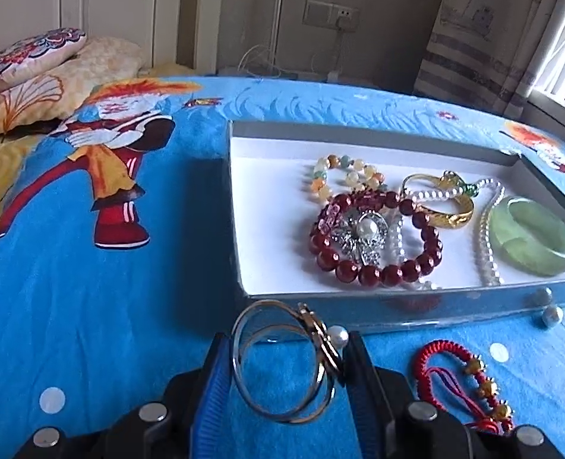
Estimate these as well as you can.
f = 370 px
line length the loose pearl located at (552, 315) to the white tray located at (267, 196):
0.200 m
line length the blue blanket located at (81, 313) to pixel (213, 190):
0.122 m
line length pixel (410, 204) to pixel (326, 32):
1.039 m
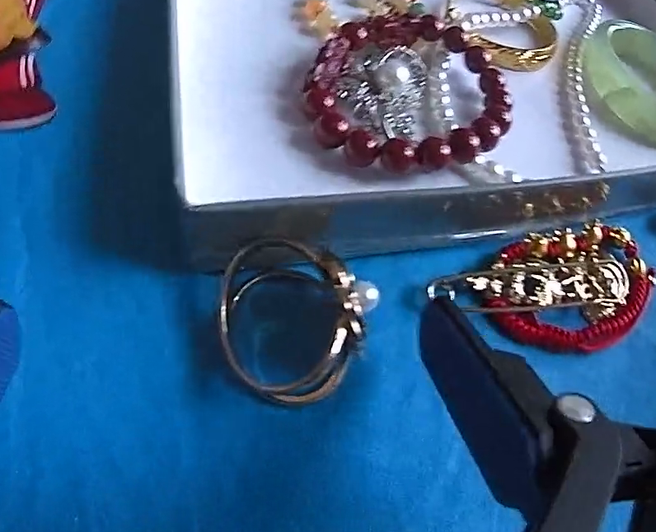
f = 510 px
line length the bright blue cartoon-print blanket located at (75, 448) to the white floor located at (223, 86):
0.132 m
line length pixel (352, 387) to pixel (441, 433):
0.028 m
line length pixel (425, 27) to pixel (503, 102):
0.044 m
